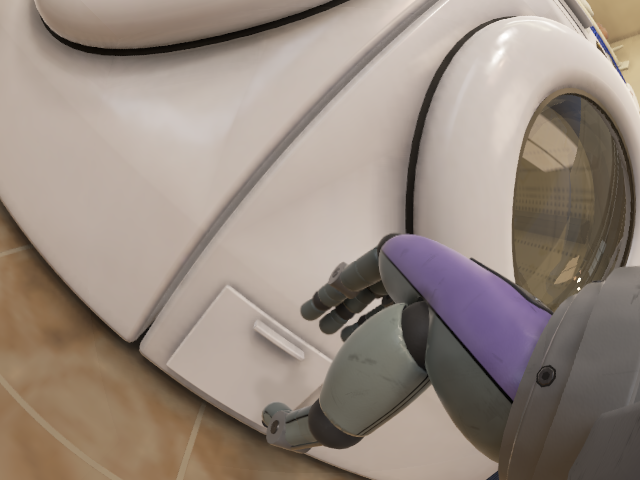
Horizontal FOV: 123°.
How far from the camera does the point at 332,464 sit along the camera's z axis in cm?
34.8

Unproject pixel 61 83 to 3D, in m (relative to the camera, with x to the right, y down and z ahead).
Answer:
(-0.299, -0.181, 0.217)

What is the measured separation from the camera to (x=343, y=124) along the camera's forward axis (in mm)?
264

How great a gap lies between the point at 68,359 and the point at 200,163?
0.826 ft

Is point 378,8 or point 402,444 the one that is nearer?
point 378,8

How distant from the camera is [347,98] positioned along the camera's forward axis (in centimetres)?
26.0

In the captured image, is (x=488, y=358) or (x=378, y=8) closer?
(x=488, y=358)

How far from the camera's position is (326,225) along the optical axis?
278mm

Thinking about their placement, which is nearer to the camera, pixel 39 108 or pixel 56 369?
pixel 56 369

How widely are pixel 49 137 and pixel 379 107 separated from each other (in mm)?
373

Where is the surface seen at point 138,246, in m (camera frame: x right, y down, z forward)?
(-0.185, 0.007, 0.264)

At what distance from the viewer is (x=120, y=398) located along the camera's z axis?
9.23 inches

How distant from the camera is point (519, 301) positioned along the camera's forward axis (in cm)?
6.1

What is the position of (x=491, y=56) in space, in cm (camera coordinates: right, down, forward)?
(17.6, -18.8, 22.8)

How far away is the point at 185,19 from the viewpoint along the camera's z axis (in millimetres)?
201

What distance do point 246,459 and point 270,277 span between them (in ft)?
0.780

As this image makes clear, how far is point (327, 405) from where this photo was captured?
86 millimetres

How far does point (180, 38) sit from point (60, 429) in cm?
37.6

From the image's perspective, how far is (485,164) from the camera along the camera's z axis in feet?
0.783

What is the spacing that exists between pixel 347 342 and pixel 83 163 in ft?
1.060

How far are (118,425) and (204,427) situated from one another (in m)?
0.114

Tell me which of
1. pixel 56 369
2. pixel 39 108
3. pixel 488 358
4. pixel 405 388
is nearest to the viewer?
pixel 488 358

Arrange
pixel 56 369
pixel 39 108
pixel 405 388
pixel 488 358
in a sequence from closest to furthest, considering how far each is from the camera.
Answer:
pixel 488 358 < pixel 405 388 < pixel 56 369 < pixel 39 108
